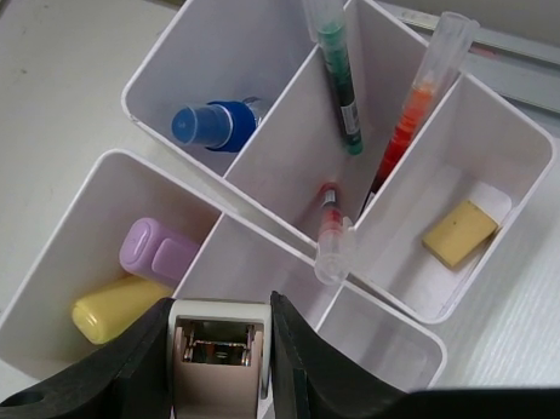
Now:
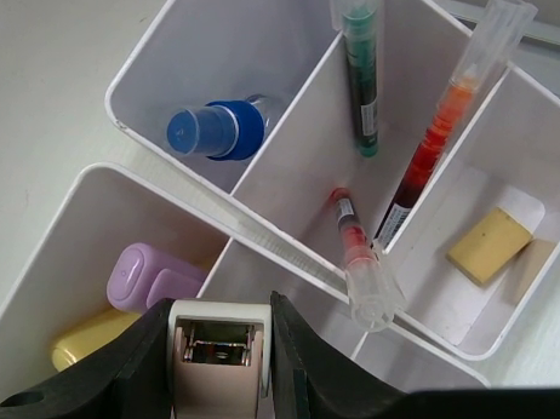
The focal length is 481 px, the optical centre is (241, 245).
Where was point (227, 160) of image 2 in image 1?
[223, 151]
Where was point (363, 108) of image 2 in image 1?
[343, 109]
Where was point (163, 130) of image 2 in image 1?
[168, 123]
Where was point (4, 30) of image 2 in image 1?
[34, 42]
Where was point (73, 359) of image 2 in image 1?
[91, 318]
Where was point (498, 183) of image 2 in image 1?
[471, 179]
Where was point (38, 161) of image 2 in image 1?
[62, 159]
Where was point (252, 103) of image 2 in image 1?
[247, 104]
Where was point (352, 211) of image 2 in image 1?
[334, 199]
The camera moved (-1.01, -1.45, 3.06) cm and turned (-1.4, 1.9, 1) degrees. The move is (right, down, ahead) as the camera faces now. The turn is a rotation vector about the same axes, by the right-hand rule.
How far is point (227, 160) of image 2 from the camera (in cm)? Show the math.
Same point in image 1: (223, 151)
Lens distortion: small
Without the rotation = (223, 151) rotated by (1.4, -1.9, -1) degrees = (205, 139)
Parallax in x = 205 - 227 = -22 px
Pixels from centre = 205 - 241 = -36 px
Depth = (focal length × move right - pixels from centre × move ahead) / parallax = (481 × (-1.01) - (-36) × 3.06) / (-22) = (-485.81 - (-110.16)) / (-22) = -375.65 / (-22) = 17.1 cm
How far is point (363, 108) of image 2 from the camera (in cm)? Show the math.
Same point in image 1: (343, 109)
Lens distortion: small
Without the rotation = (343, 109) rotated by (1.4, -1.9, -1) degrees = (325, 96)
Parallax in x = 325 - 363 = -38 px
Pixels from centre = 325 - 241 = 84 px
Depth = (focal length × move right - pixels from centre × move ahead) / parallax = (481 × (-1.01) - 84 × 3.06) / (-38) = (-485.81 - 257.04) / (-38) = -742.85 / (-38) = 19.5 cm
